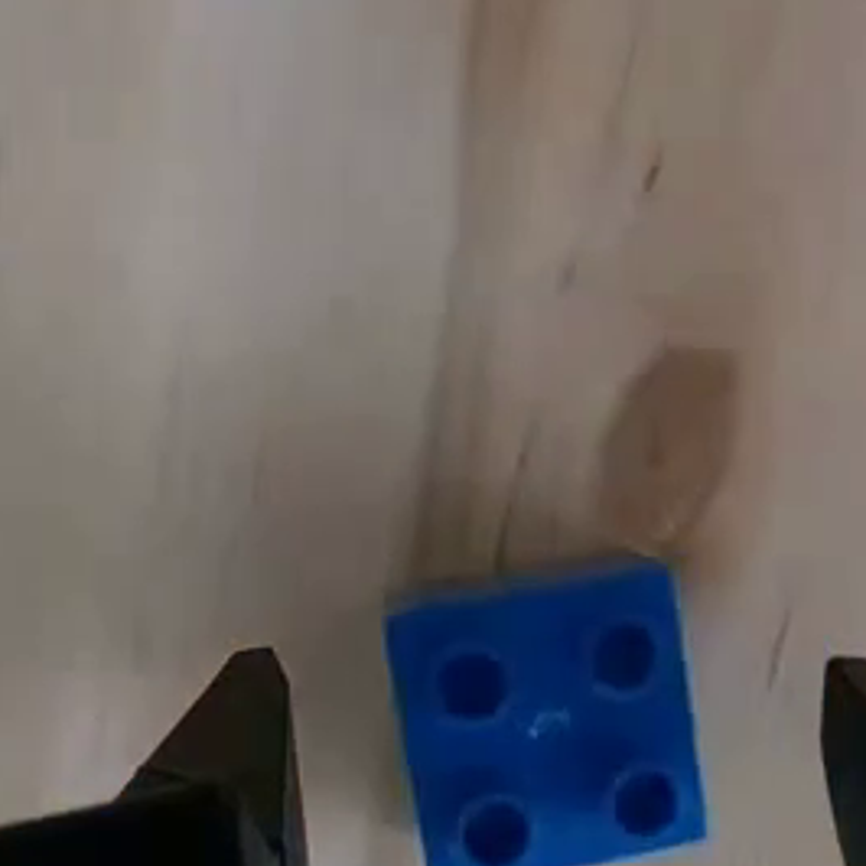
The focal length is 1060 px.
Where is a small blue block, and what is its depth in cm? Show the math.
Pixel: (538, 662)
Opposite edges: (404, 753), (689, 698)
Span in pixels = sqrt((689 - 404)^2 + (753 - 698)^2) = 290 px
True span ≈ 3.1 cm
Depth = focal length * true span / span in pixels = 1060 * 3.1 / 290 = 11.3 cm
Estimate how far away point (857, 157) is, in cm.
13.7
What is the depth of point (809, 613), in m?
0.140
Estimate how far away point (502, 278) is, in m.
0.130
